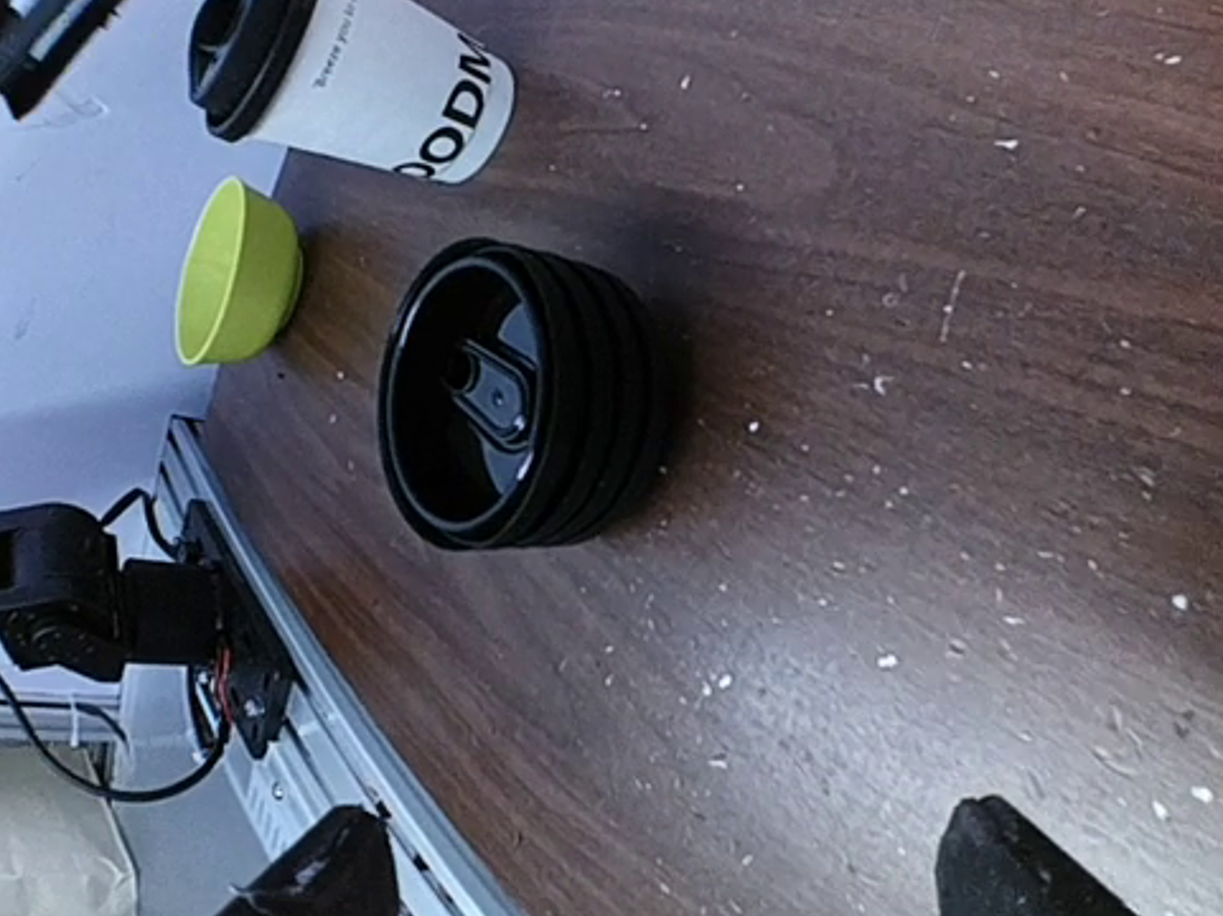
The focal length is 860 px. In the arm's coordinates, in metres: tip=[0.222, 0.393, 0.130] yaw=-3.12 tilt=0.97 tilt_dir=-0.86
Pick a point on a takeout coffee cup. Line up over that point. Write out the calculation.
Takeout coffee cup: pixel (316, 57)
Going straight down, the gripper lands at: (1015, 733)
Error right in the image ≈ -0.177 m
Error up in the image ≈ 0.222 m
Image right, in the arm's axes = (cos(yaw), sin(yaw)) = (cos(-3.12), sin(-3.12)) = (-1.000, -0.022)
Image up, in the arm's axes = (-sin(yaw), cos(yaw)) = (0.022, -1.000)
Move = error right × image right + error up × image up = -0.177 × (-1.000, -0.022) + 0.222 × (0.022, -1.000) = (0.182, -0.218) m
Target = tip + move = (0.222, 0.393) + (0.182, -0.218) = (0.404, 0.175) m
Length of the move = √(0.182² + (-0.218)²) = 0.284 m
Lined up before the move (within 0.02 m)? 0.284 ≥ 0.02, so no
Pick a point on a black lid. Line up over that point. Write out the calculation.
Black lid: pixel (252, 19)
Going straight down, the gripper lands at: (1015, 733)
Error right in the image ≈ -0.179 m
Error up in the image ≈ 0.229 m
Image right, in the arm's axes = (cos(yaw), sin(yaw)) = (cos(-3.12), sin(-3.12)) = (-1.000, -0.022)
Image up, in the arm's axes = (-sin(yaw), cos(yaw)) = (0.022, -1.000)
Move = error right × image right + error up × image up = -0.179 × (-1.000, -0.022) + 0.229 × (0.022, -1.000) = (0.184, -0.225) m
Target = tip + move = (0.222, 0.393) + (0.184, -0.225) = (0.406, 0.168) m
Length of the move = √(0.184² + (-0.225)²) = 0.291 m
Lined up before the move (within 0.02 m)? 0.291 ≥ 0.02, so no
